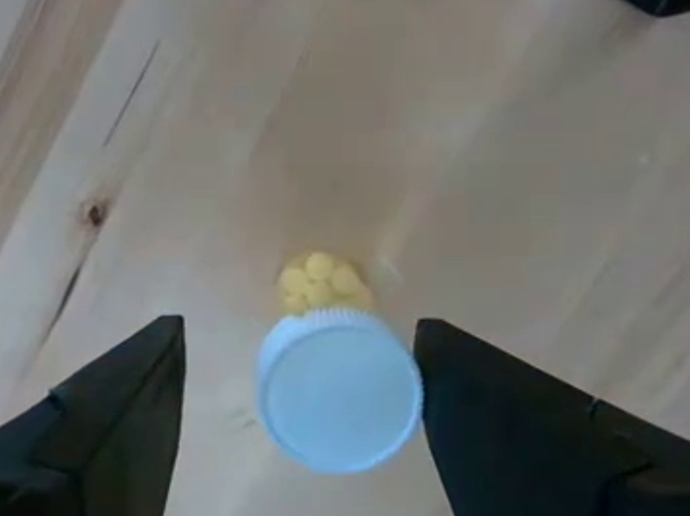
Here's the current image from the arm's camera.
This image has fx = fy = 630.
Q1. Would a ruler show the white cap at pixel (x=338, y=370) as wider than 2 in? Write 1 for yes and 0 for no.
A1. 0

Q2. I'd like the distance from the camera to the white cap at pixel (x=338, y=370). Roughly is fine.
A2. 4 in from the camera.

